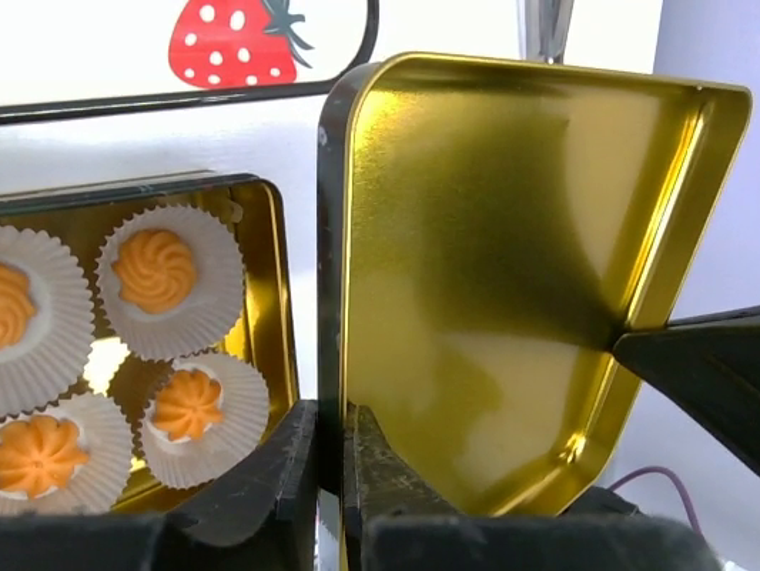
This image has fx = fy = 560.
Q1. Tell me the width of the white pleated paper cup at [197, 324] in the real world. (in cm) Digits only.
A1. 7.3

Q2. Depth comparison between the white pleated paper cup at [197, 324] and the rectangular gold-lined tin at [76, 214]: which is farther?
A2. white pleated paper cup

